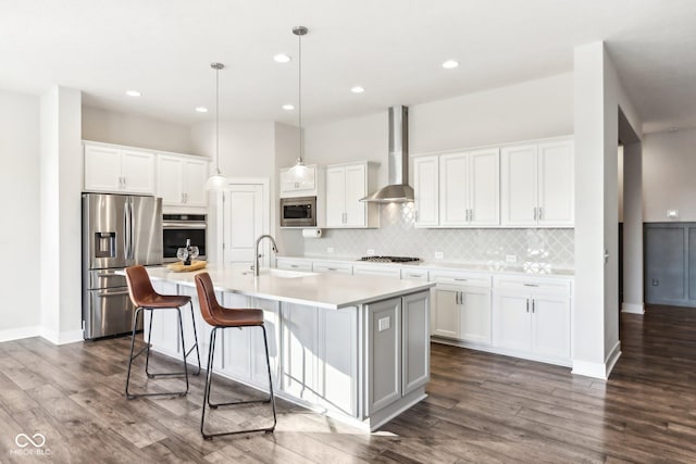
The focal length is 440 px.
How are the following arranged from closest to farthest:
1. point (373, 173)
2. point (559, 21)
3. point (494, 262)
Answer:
point (559, 21)
point (494, 262)
point (373, 173)

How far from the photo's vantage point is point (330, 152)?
676 centimetres

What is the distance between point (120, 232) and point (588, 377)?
5237 mm

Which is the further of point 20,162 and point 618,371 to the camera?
point 20,162

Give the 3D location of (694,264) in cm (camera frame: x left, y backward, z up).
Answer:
(-561, -710, -53)

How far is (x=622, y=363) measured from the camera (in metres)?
4.20

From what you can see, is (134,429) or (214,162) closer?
(134,429)

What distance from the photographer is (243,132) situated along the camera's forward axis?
21.5 ft

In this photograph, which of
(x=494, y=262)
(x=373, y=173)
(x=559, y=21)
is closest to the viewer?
(x=559, y=21)

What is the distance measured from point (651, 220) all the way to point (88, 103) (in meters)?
8.77

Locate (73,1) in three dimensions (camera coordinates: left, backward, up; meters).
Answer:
(1.93, -3.09, 1.62)

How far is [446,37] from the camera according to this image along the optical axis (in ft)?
12.1

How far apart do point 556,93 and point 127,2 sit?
13.5 feet

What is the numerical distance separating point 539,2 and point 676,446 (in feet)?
9.90

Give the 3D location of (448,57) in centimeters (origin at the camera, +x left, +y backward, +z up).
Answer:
(-94, -412, 164)

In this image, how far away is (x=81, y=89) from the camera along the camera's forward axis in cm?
504

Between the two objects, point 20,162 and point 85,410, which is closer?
point 85,410

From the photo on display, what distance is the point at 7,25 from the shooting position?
11.3 feet

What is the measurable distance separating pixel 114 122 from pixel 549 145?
5450 mm

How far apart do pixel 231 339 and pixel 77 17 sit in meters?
2.76

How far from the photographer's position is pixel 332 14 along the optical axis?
3.31 m

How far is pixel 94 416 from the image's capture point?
9.95 ft

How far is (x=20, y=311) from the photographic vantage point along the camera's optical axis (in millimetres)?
5188
